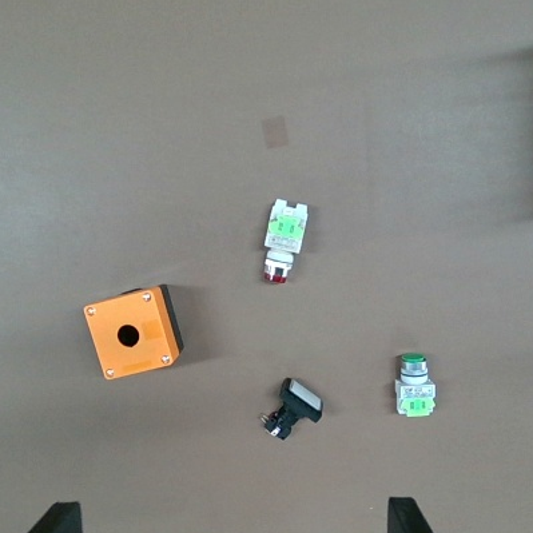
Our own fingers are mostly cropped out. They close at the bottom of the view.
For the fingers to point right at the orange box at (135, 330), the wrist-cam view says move up.
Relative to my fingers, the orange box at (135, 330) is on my left.
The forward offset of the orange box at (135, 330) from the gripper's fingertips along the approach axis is 14 inches.
